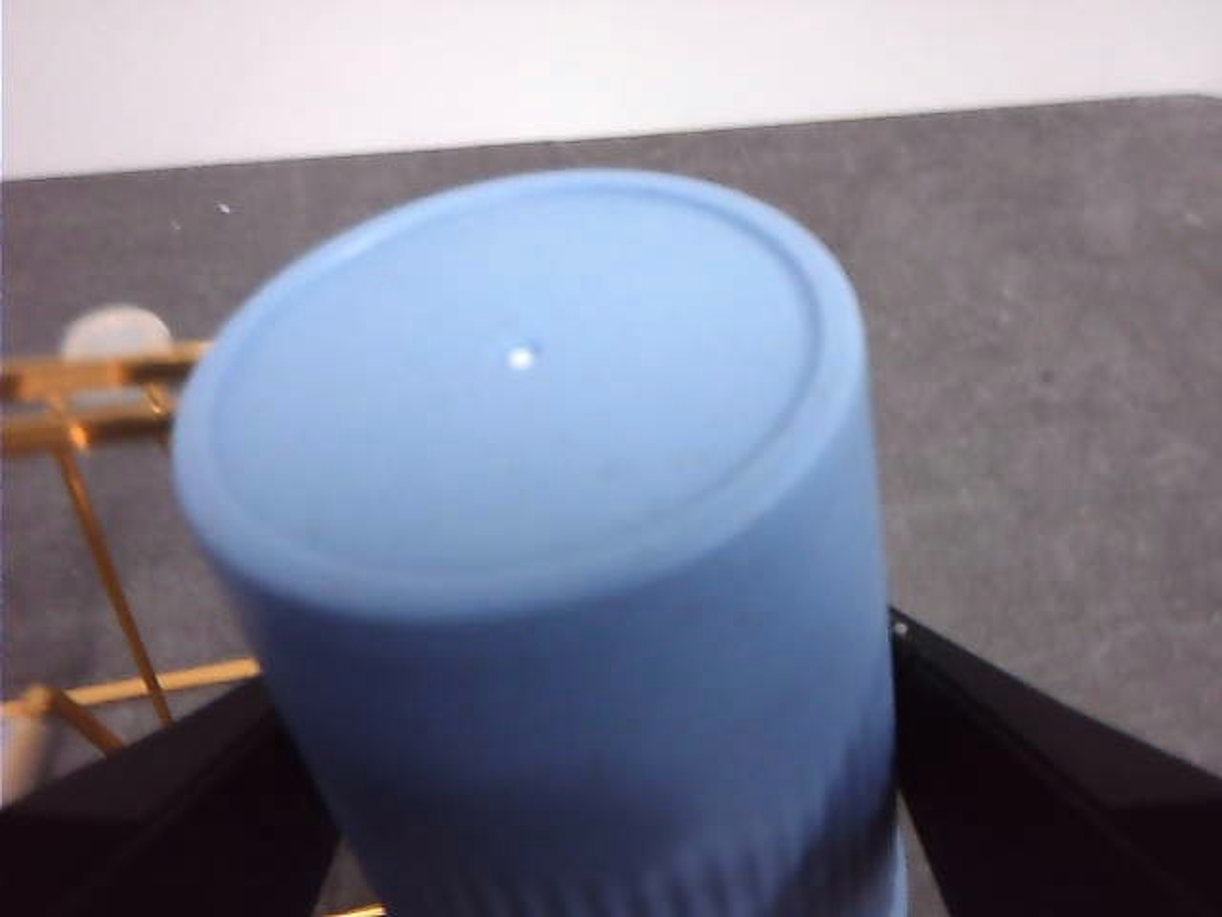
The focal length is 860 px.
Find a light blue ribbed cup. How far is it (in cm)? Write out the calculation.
Pixel: (524, 459)
Edge pixels: (221, 575), (879, 534)
Size in the image = sqrt((879 - 221)**2 + (575 - 534)**2) = 659 px
True size ~ 5.7 cm
Distance from the camera = focal length * true size / size in the image = 860 * 5.7 / 659 = 7.4 cm
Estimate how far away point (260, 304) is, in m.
0.08
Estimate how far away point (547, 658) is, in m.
0.06
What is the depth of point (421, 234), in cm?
8.8
